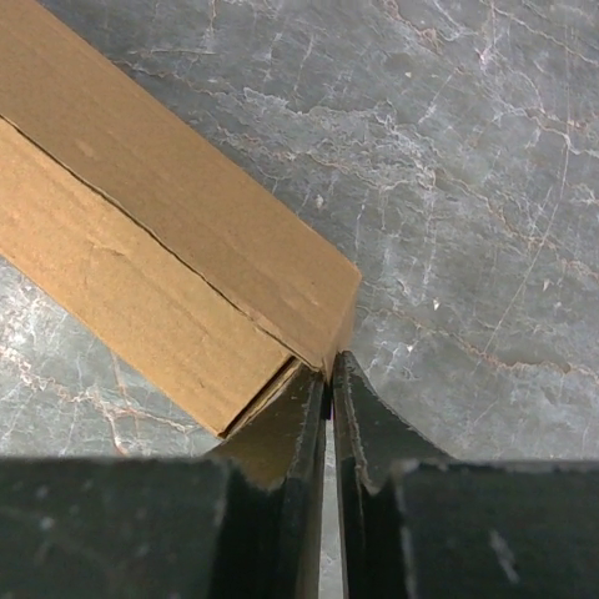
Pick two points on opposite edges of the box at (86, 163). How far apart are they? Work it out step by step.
True span ≈ 5.8 cm
Edges: (7, 259), (145, 92)
Span in pixels = √((145 − 7)² + (259 − 92)²) = 217 px
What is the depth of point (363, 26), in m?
0.250
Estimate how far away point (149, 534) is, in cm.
3.1
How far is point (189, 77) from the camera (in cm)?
23.7
